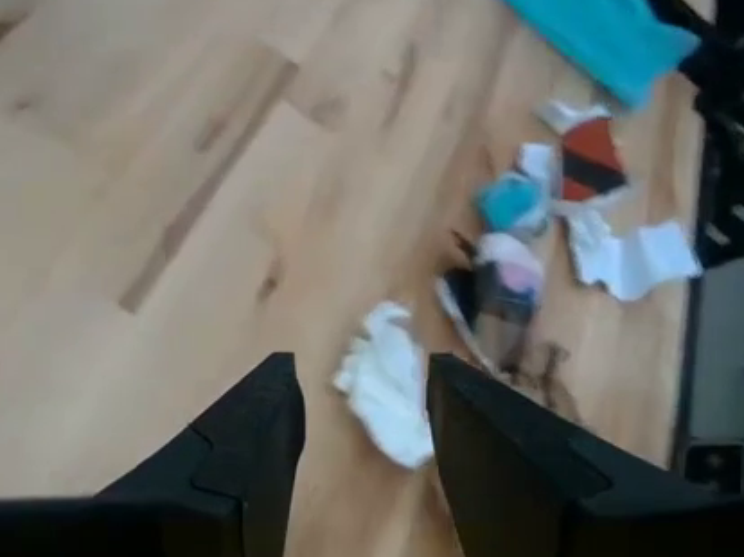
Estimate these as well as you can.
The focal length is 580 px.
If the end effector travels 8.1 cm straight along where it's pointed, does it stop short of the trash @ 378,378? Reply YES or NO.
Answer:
YES
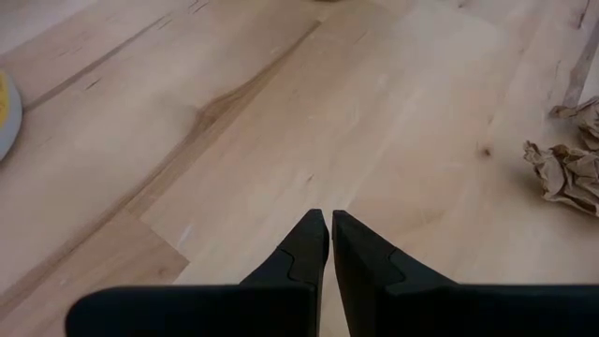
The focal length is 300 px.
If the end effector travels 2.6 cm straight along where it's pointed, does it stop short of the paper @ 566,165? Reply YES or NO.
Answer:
YES
